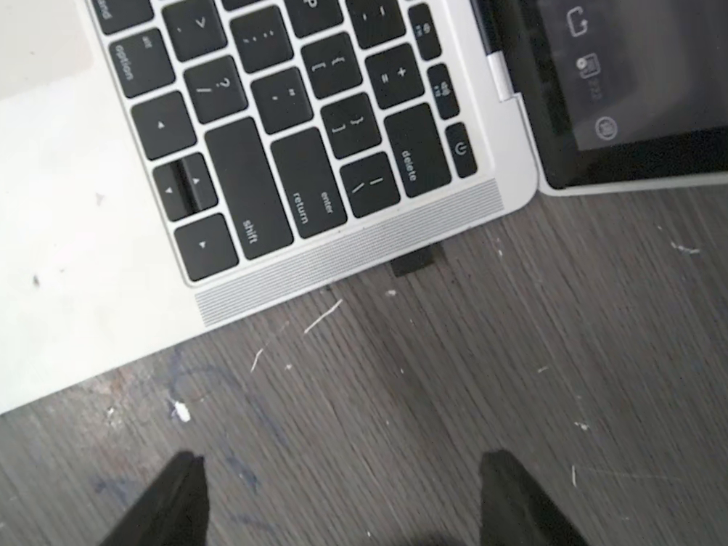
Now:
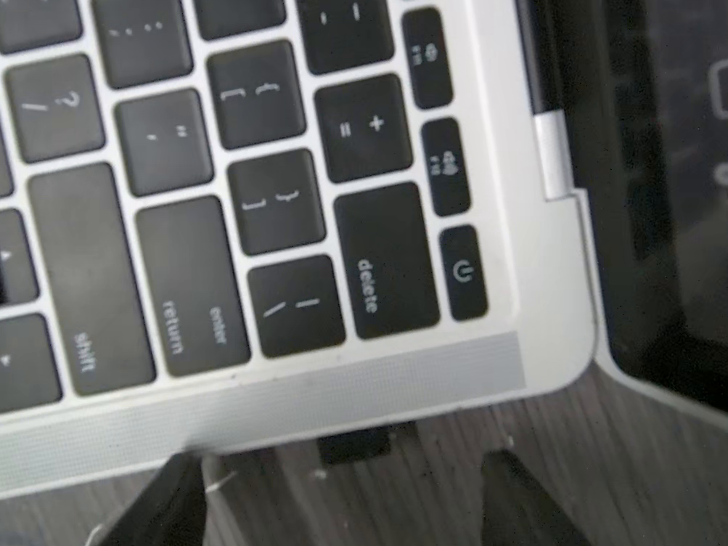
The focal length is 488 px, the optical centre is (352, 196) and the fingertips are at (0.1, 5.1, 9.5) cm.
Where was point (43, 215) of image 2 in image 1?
[215, 153]
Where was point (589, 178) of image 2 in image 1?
[521, 87]
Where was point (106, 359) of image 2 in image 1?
[263, 234]
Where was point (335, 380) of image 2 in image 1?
[397, 223]
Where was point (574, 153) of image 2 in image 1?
[511, 74]
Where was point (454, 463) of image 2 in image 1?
[470, 272]
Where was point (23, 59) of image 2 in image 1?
[193, 63]
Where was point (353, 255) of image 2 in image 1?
[398, 149]
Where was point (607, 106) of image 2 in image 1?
[526, 47]
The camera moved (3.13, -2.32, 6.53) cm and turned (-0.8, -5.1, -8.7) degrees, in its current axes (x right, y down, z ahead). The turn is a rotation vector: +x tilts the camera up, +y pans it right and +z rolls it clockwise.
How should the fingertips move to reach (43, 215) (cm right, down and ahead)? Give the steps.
Same point in image 1: (215, 153)
Lens distortion: small
With the camera's turn undone = (215, 153) rotated by (0.8, 5.1, 8.7) degrees = (269, 130)
Parallax in x = 269 - 43 = 226 px
Pixels from centre = 269 - 352 = -83 px
Depth = (focal length · move right - pixels from centre · move ahead) / parallax = (488 · 3.13 - (-83) · 6.53) / 226 = (1527.44 - (-541.99)) / 226 = 2069.43 / 226 = 9.2 cm
Right of the camera = (x - centre x) · depth / focal length = (43 - 352) · 9.2 / 488 = -5.8 cm
Down from the camera = (y - centre y) · depth / focal length = (215 - 196) · 9.2 / 488 = 0.4 cm
From the fingertips = (right, down, depth) - fingertips = (-5.8, 0.4, 9.2) - (0.1, 5.1, 9.5) = (-5.9, -4.7, -0.3) cm
Would closing now pinch that exact spot? no
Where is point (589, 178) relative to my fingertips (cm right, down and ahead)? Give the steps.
Same point in image 1: (521, 87)
Lens distortion: small, but non-square pixels can throw off triangulation
Depth by eye ≈ 8.7 cm
Right of the camera = (x - centre x) · depth / focal length = (589 - 352) · 8.7 / 488 = 4.2 cm
Down from the camera = (y - centre y) · depth / focal length = (178 - 196) · 8.7 / 488 = -0.3 cm
From the fingertips = (right, down, depth) - fingertips = (4.2, -0.3, 8.7) - (0.1, 5.1, 9.5) = (4.1, -5.4, -0.8) cm
Would closing now pinch that exact spot? no
